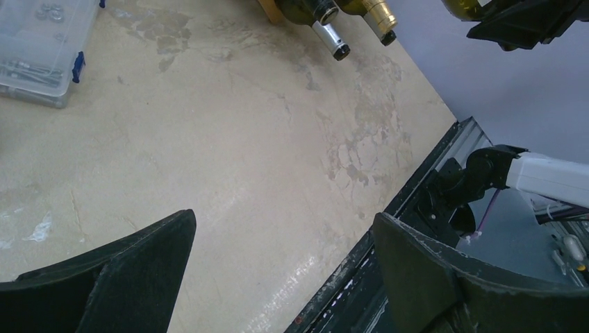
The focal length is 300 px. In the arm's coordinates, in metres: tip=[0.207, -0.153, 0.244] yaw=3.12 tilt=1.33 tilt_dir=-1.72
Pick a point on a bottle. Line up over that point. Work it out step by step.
Bottle: pixel (297, 14)
Going straight down, the gripper lands at: (194, 272)
Error right in the image ~ 0.083 m
Error up in the image ~ 0.381 m
Image right, in the arm's axes = (cos(yaw), sin(yaw)) = (cos(3.12), sin(3.12)) = (-1.000, 0.022)
Image up, in the arm's axes = (-sin(yaw), cos(yaw)) = (-0.022, -1.000)
Move = error right * image right + error up * image up = 0.083 * (-1.000, 0.022) + 0.381 * (-0.022, -1.000) = (-0.091, -0.379) m
Target = tip + move = (0.207, -0.153) + (-0.091, -0.379) = (0.116, -0.532) m
Length of the move = sqrt((-0.091)**2 + (-0.379)**2) = 0.390 m
Already lined up (within 0.02 m)? 0.390 >= 0.02, so no
